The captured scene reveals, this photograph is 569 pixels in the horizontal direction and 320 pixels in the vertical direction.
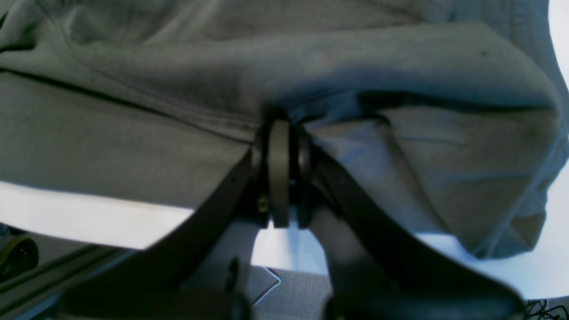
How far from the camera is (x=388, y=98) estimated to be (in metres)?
0.115

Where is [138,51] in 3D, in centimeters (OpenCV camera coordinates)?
(-6.8, -5.0, 11.2)

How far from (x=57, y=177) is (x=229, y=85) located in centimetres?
9.7

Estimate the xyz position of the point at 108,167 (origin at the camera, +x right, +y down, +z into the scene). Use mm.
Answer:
(-86, 3, 118)

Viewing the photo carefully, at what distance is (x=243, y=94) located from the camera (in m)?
0.113

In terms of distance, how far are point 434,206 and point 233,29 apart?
0.421 feet

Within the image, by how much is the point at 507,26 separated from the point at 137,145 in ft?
0.613

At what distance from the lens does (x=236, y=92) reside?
0.113 m

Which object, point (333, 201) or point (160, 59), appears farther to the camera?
point (160, 59)

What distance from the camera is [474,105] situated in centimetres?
11.3

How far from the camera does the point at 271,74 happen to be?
0.357 feet

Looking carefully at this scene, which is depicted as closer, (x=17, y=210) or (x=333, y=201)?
(x=333, y=201)

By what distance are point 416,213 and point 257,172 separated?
8.3 centimetres

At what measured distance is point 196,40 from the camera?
114 mm

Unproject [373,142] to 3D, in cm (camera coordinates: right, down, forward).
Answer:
(4.2, -0.8, 11.6)

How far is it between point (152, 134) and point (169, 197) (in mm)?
32

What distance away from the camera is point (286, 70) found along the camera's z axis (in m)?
0.108

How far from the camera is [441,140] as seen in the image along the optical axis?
0.374 feet

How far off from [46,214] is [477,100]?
0.217 metres

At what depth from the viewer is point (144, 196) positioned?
117 millimetres

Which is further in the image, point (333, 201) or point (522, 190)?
point (522, 190)
